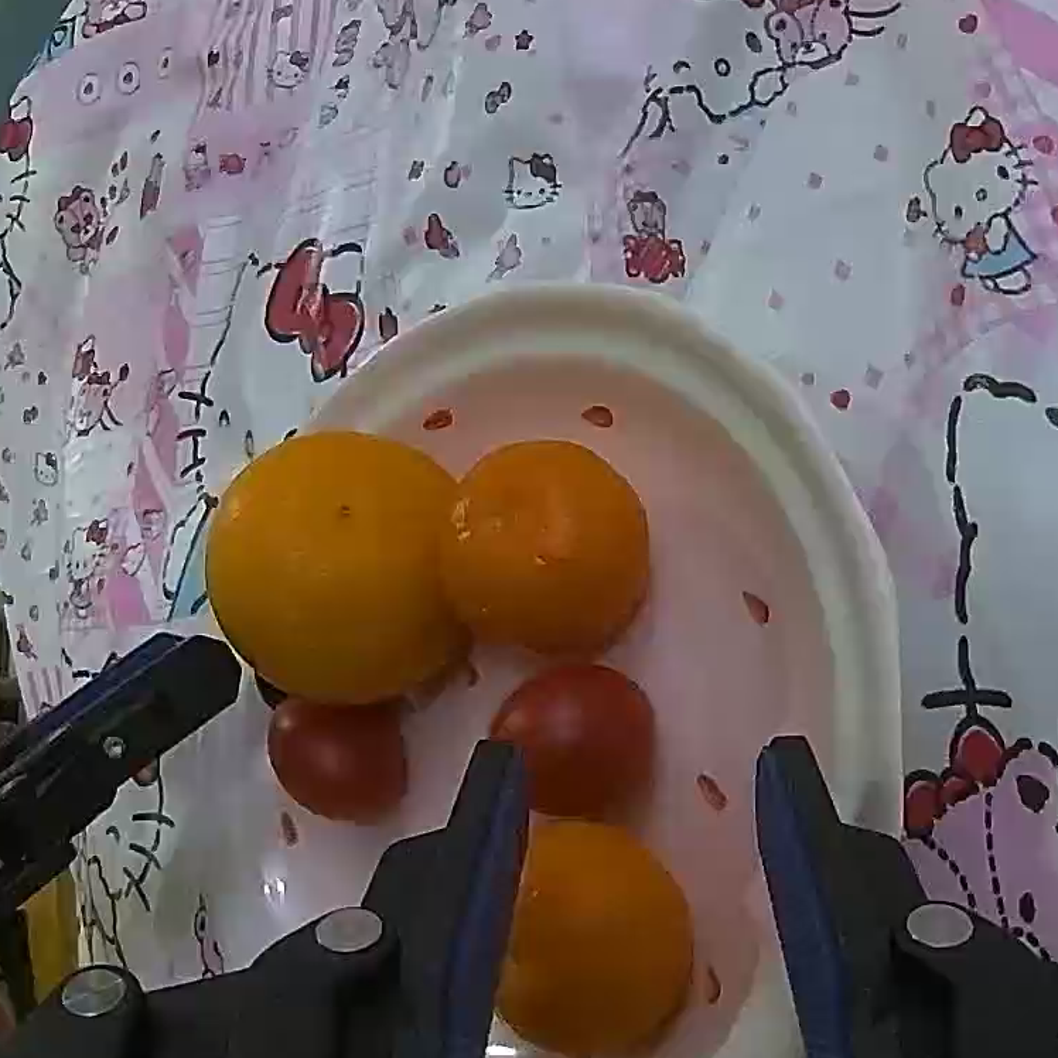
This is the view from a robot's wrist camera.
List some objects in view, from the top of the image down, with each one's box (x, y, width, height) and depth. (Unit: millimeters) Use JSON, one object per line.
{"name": "orange fruit", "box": [205, 431, 260, 273], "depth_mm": 175}
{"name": "orange fruit", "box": [443, 440, 206, 216], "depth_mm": 163}
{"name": "red tomato", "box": [491, 665, 164, 155], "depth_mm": 163}
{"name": "red tomato", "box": [267, 696, 140, 127], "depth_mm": 195}

